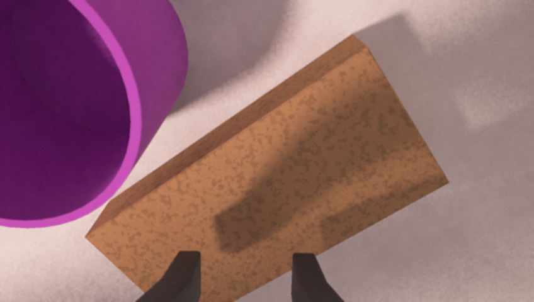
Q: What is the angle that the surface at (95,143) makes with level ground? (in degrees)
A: 89°
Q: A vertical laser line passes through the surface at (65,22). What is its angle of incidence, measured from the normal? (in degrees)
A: 0°
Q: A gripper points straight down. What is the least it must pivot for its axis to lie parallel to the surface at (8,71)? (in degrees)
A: 1°
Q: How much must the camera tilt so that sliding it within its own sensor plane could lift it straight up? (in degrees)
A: 66°
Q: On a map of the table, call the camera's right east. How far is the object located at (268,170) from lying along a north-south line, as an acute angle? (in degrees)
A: 54°
